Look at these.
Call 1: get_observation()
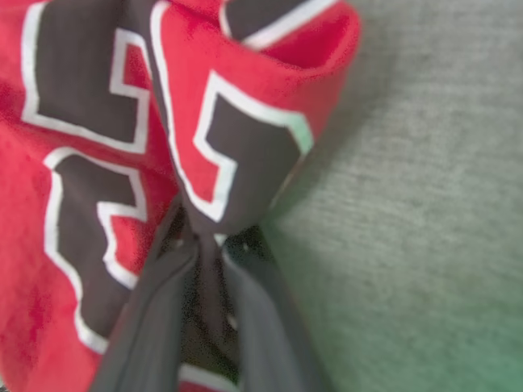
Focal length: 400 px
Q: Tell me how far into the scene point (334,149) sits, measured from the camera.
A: Its depth is about 8.0 cm.
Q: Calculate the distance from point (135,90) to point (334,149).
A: approx 4.6 cm
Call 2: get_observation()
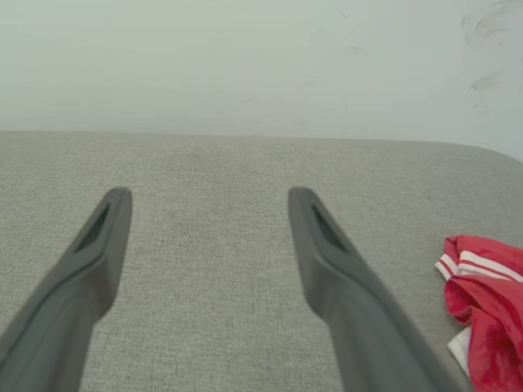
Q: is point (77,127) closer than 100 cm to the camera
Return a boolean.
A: true
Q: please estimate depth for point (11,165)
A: Roughly 41.5 cm from the viewpoint.
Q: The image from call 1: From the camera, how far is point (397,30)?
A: Approximately 7.0 cm.
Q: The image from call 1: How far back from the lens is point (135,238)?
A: Its depth is about 8.3 cm.
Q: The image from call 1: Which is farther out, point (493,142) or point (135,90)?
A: It's point (135,90).
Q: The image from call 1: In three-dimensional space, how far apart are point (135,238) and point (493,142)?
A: ~6.8 cm
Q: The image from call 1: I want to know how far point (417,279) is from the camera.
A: Maybe 7.7 cm.
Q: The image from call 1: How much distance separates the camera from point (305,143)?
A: It's about 7.0 cm away.
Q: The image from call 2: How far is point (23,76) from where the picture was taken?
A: Approximately 63.2 cm.
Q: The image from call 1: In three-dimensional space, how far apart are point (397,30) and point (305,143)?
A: I get 2.5 cm.
